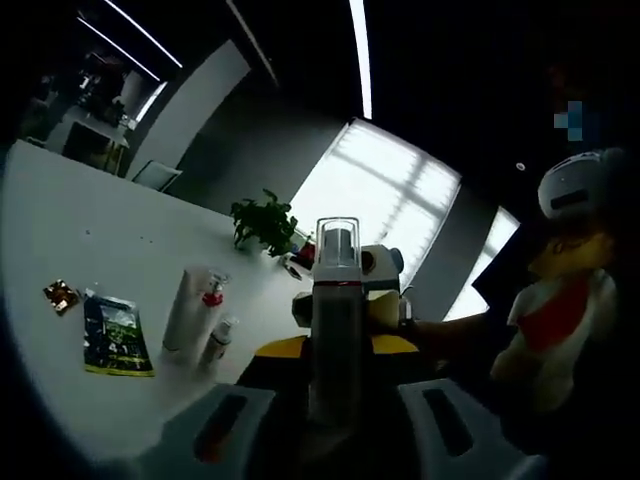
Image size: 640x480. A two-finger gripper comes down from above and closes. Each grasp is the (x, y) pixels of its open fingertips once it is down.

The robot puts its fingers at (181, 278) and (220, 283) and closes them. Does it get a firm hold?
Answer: No

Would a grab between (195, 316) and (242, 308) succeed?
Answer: No

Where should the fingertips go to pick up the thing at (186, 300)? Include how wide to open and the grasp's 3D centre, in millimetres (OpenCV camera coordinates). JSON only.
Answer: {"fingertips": [[171, 282], [214, 288]], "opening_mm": 72, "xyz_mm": [-172, 62, 237]}

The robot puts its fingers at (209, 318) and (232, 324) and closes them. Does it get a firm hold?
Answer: No

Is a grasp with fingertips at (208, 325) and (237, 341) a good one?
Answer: Yes

